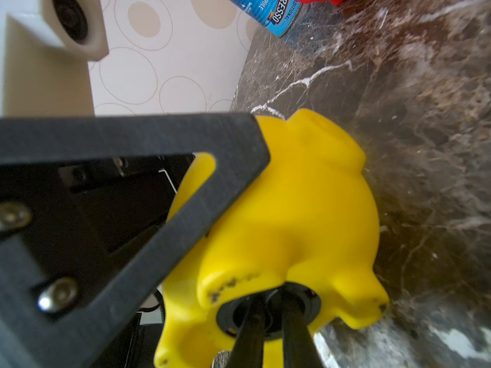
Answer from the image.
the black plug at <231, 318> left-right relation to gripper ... left
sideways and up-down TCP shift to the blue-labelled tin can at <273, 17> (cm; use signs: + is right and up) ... -0.2, 15.5
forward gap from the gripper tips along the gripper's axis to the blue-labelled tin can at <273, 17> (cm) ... 29.9
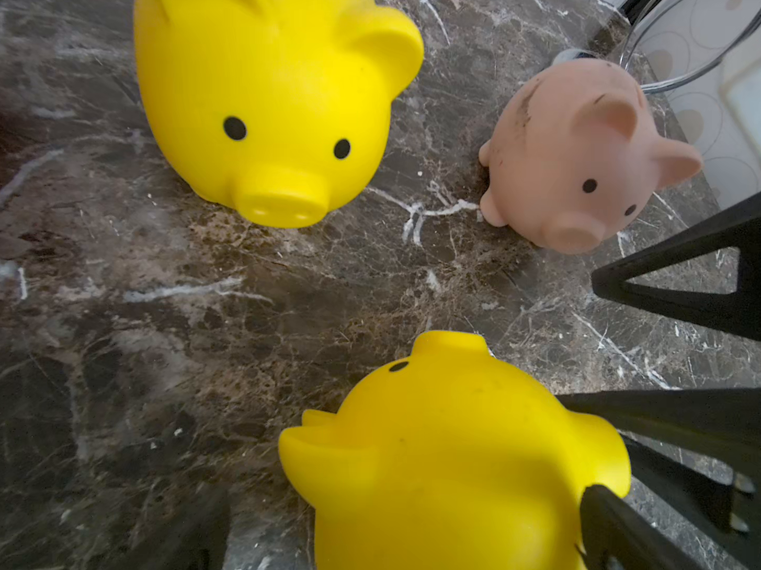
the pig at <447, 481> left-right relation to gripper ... right
